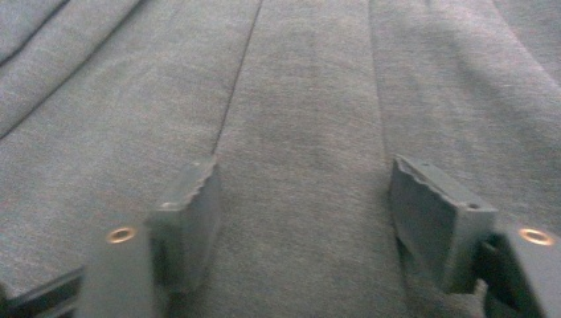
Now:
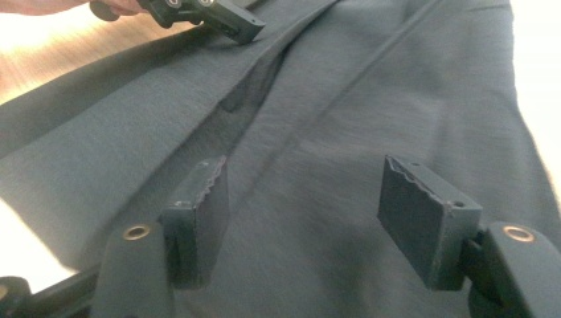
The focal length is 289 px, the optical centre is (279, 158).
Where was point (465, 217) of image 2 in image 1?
on the gripper
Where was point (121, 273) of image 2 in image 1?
on the gripper
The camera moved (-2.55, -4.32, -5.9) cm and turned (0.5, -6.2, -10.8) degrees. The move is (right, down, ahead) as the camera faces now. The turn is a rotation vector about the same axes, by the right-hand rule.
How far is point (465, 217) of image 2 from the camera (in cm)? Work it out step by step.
Same point in image 1: it moves with the camera, so can't triangulate
Estimated depth ≈ 6.9 cm
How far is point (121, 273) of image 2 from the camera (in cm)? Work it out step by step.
Same point in image 1: it moves with the camera, so can't triangulate
Estimated depth ≈ 5.4 cm
